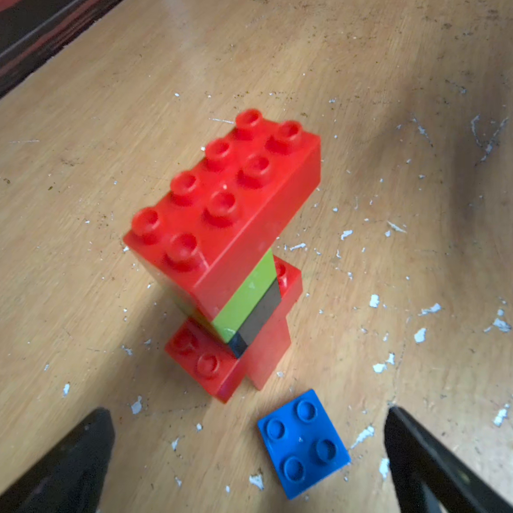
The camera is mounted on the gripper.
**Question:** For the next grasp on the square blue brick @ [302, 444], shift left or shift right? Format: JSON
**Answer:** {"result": "right"}

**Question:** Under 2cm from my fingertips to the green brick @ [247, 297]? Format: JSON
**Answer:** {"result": false}

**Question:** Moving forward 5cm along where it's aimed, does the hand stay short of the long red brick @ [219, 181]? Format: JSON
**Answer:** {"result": false}

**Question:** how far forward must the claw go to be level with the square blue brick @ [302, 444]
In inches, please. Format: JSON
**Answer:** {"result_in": 0.8}

